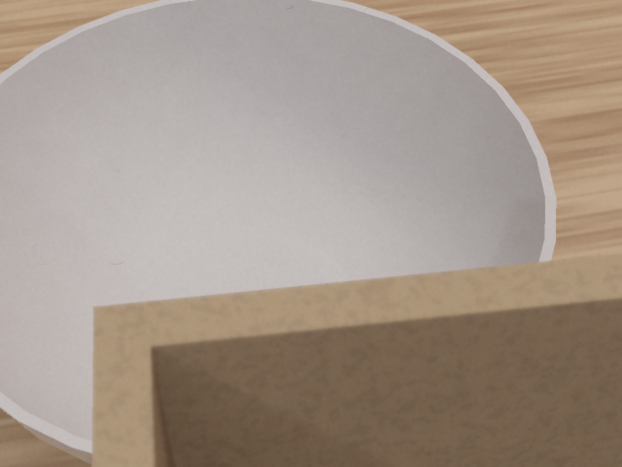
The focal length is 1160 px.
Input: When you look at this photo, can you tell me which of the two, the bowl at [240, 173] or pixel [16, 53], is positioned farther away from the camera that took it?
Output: Pixel [16, 53].
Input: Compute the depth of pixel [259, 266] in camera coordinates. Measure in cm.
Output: 38.5 centimeters.
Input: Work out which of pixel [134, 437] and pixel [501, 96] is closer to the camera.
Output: Pixel [134, 437].
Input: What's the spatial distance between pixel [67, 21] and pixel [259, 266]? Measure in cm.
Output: 15.7 centimeters.
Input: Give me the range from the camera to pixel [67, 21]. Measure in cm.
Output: 47.6 centimeters.
